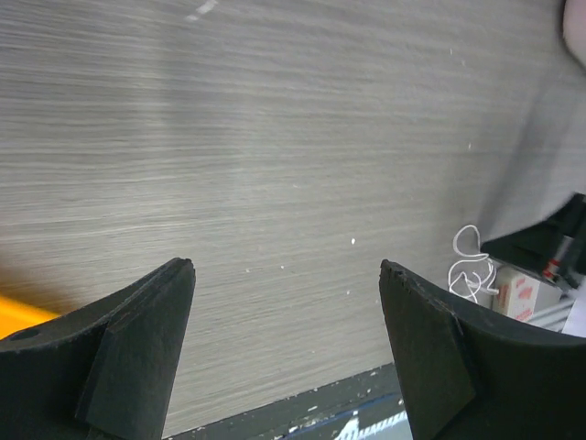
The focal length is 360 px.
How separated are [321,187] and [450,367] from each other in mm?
251

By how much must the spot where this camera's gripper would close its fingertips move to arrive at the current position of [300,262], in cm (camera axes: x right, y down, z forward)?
(1.0, 2.1, 19.7)

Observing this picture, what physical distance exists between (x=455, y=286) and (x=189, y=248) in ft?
1.21

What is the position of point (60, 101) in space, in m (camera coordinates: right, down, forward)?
(-0.141, -0.073, 0.215)

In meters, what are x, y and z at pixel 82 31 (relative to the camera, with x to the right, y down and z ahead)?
(-0.124, -0.111, 0.208)

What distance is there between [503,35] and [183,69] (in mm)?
323

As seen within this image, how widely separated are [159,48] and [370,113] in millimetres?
181

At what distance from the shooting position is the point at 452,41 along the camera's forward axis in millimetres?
335

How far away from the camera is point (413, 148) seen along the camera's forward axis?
14.20 inches

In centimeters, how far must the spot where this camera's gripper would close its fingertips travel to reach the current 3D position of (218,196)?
15.0

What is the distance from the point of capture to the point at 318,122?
30.0 centimetres

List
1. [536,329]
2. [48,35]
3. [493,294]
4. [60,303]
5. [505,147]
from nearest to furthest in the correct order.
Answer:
[536,329], [48,35], [60,303], [505,147], [493,294]

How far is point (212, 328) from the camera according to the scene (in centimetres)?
32.7

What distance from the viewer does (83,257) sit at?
253 millimetres

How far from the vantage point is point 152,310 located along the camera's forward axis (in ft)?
0.34

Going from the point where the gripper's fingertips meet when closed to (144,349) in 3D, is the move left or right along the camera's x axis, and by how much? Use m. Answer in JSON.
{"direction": "left", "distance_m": 0.037}

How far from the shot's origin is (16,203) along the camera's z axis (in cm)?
22.3

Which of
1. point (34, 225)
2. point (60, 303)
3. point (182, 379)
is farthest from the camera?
point (182, 379)

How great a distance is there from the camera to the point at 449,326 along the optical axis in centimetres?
8.4

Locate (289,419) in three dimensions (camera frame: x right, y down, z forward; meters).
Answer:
(-0.005, 0.235, 0.426)

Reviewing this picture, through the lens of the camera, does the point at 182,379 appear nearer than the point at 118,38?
No

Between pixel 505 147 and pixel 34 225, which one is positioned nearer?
pixel 34 225

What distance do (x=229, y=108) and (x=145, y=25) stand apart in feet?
0.24

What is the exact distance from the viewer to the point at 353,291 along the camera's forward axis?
1.300 feet

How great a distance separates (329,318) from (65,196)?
10.84 inches

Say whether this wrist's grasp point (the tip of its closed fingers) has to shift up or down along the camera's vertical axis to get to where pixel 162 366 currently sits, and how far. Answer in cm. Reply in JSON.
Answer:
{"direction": "down", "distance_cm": 2.7}

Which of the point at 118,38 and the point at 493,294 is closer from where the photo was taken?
the point at 118,38
